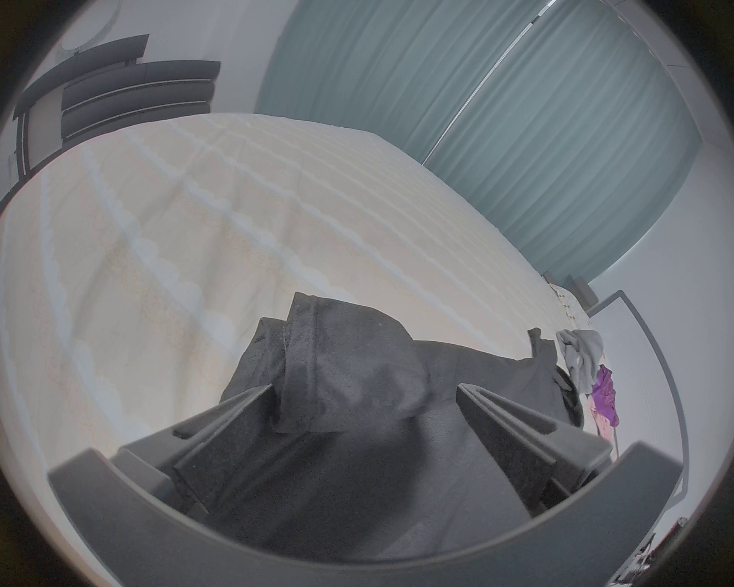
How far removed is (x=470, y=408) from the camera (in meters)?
0.07

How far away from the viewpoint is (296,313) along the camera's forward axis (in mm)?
122

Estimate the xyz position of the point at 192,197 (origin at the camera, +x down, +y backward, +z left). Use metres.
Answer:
(-0.089, -0.136, 0.161)

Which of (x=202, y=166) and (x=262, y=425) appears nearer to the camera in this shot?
(x=262, y=425)

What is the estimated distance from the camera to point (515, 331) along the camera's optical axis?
295 mm

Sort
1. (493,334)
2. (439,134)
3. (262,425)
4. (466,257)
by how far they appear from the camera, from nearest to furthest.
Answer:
(262,425) → (493,334) → (466,257) → (439,134)

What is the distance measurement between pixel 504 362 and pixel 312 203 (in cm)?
30.1

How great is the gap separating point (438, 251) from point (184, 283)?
1.039ft

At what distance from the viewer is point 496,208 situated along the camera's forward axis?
119.3cm

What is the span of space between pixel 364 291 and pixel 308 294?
0.05 meters

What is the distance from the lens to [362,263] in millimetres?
194

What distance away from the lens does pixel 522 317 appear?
1.177 feet

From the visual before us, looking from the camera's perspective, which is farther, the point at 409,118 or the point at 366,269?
the point at 409,118

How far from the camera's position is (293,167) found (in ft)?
0.82

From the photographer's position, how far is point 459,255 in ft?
1.14

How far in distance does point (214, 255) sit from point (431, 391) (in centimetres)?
18.3

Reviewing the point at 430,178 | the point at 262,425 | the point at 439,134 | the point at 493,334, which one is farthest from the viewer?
the point at 439,134

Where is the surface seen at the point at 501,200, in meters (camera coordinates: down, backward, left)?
(-0.655, -1.149, -0.953)

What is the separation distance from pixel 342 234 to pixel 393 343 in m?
0.13

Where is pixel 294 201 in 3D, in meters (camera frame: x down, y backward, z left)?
(-0.102, -0.200, 0.080)

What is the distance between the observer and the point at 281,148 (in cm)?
27.8

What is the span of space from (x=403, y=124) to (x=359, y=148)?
37.17 inches
